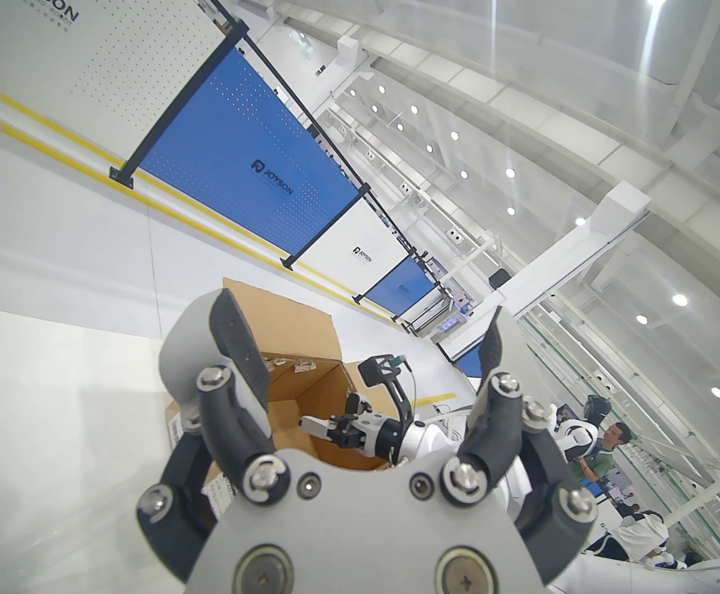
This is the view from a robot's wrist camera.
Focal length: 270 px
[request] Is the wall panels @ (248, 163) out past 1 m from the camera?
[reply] Yep
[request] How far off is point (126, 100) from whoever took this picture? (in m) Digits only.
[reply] 1.36
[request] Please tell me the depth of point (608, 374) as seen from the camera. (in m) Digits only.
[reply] 7.19
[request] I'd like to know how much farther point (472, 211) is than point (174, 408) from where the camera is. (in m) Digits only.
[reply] 8.23
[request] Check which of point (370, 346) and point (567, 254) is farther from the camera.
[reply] point (567, 254)
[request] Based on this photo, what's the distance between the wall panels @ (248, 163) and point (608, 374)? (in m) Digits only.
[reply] 9.82
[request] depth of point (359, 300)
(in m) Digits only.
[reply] 4.12
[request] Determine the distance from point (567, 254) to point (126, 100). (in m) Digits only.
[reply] 7.87
